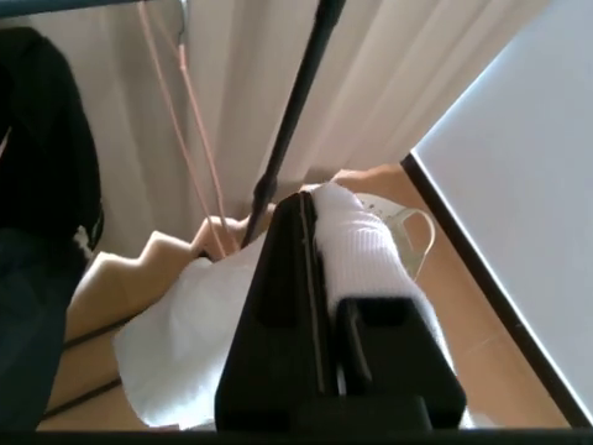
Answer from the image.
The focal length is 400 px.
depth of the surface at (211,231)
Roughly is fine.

Around 150 centimetres.

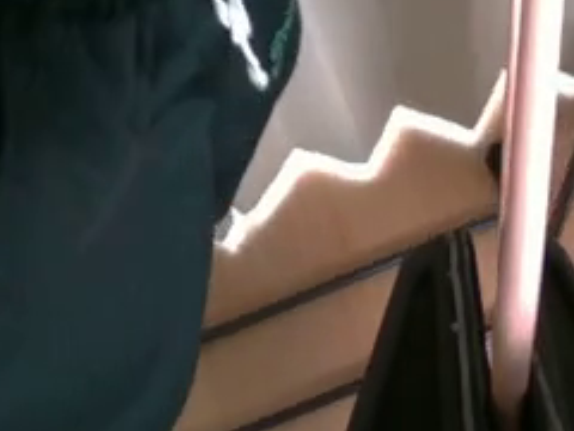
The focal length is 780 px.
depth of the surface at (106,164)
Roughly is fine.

Around 40 centimetres.

